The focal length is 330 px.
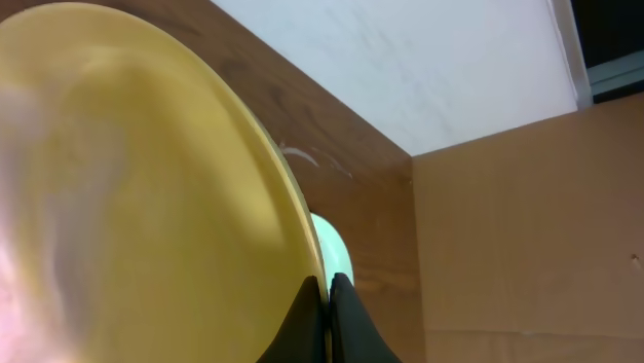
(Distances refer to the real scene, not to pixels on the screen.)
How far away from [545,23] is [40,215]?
62.3 centimetres

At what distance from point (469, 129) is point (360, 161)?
0.880 ft

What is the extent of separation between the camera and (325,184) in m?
0.566

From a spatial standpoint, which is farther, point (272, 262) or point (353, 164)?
point (353, 164)

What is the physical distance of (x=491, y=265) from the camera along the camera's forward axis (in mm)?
667

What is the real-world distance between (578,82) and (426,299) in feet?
1.666

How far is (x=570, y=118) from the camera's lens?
0.659m

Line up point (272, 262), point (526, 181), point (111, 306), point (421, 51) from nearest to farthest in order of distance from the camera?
point (272, 262)
point (111, 306)
point (421, 51)
point (526, 181)

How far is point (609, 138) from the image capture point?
609mm

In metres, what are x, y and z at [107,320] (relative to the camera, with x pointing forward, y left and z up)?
(0.131, 0.086, -0.056)

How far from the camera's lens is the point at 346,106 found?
684mm

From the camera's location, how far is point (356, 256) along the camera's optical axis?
0.586 m

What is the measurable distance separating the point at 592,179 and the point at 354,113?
454 millimetres

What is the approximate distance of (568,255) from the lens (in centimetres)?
59.4

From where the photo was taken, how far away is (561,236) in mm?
609

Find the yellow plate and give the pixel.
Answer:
(146,202)

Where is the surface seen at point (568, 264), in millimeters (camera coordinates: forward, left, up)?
(590, -435, -147)

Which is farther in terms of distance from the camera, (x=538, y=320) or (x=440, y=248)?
(x=440, y=248)
